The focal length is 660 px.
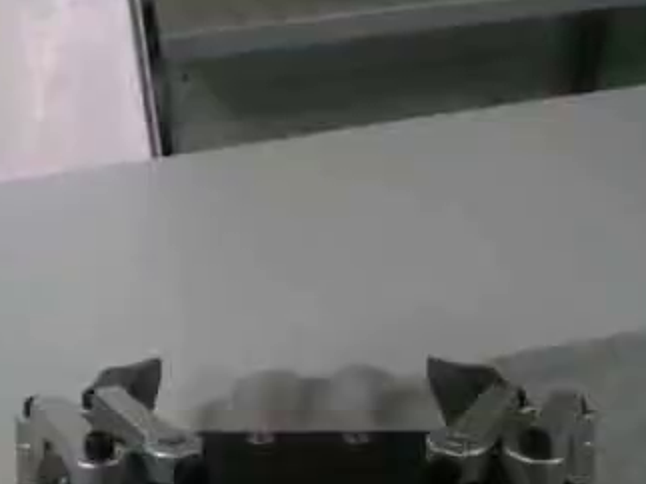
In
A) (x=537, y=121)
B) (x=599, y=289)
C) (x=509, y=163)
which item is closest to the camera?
(x=599, y=289)

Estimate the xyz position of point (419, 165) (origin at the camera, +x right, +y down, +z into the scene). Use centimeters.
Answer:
(5.6, -4.6, 39.7)

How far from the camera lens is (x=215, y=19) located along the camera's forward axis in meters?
0.953

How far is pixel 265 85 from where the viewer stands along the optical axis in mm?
1323

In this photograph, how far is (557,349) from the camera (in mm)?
263

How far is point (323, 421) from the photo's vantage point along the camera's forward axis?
232mm

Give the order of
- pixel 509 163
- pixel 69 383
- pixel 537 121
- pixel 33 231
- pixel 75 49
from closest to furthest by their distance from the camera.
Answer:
pixel 69 383 → pixel 33 231 → pixel 509 163 → pixel 537 121 → pixel 75 49

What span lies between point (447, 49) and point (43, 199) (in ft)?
3.846

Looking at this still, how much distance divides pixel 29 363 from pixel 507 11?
3.080 feet

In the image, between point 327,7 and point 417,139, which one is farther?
point 327,7

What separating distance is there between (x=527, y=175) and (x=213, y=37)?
626mm

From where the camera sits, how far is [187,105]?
4.245 feet

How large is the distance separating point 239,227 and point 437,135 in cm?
16.1

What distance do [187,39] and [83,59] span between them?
659 mm

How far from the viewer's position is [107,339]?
0.873 ft

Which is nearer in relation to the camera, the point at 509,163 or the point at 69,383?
the point at 69,383

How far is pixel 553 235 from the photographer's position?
331 mm

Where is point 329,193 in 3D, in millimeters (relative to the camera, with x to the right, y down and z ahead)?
(2, -28, 370)

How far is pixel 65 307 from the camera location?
0.284 meters

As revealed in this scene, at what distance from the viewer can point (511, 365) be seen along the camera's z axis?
255 mm

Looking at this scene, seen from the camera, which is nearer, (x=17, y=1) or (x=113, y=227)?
(x=113, y=227)

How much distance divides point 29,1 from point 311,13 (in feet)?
2.426

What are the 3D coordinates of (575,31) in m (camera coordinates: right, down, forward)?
(0.535, -0.453, 1.448)
